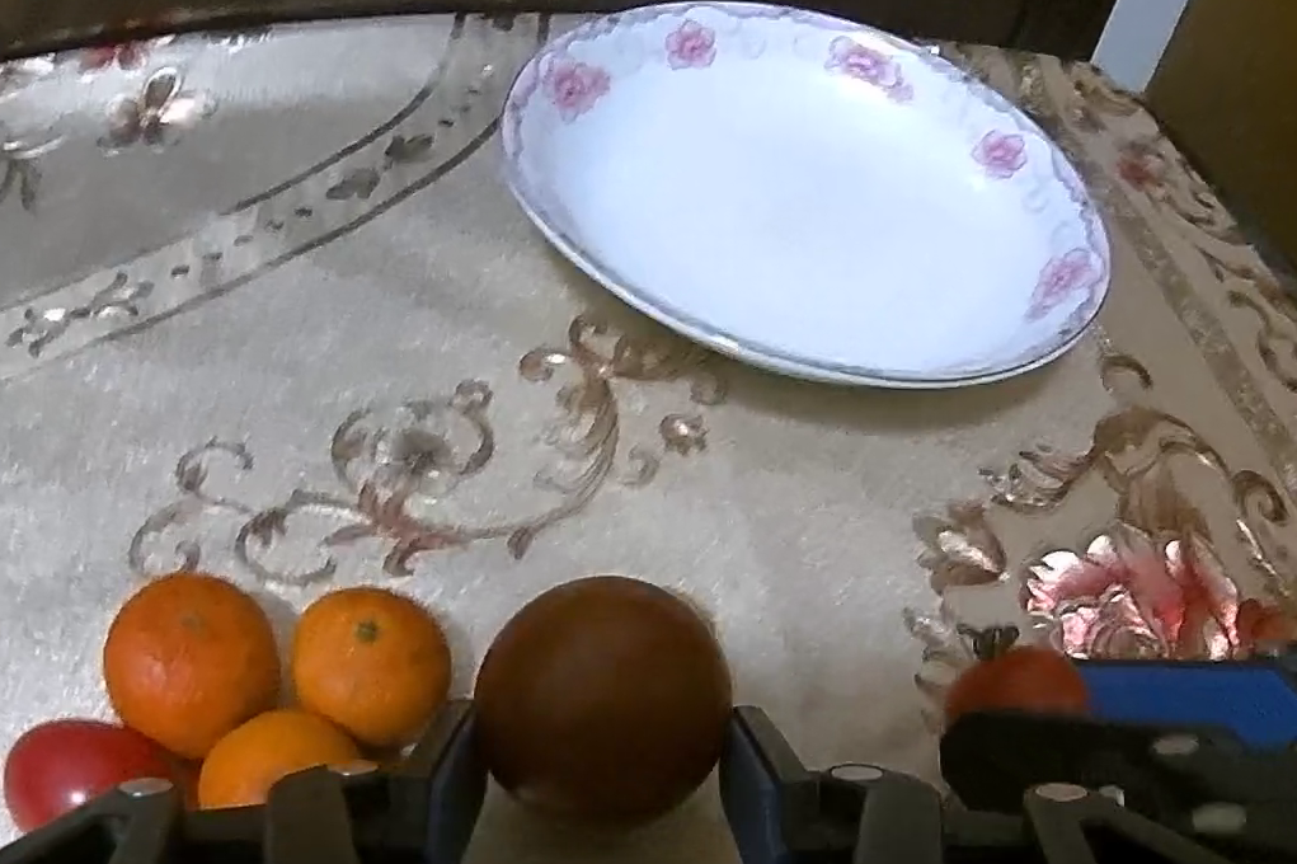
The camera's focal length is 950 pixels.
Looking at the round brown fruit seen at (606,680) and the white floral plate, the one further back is the white floral plate.
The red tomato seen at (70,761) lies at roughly 0.14 m from the camera.
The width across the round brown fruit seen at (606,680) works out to 0.04 m.
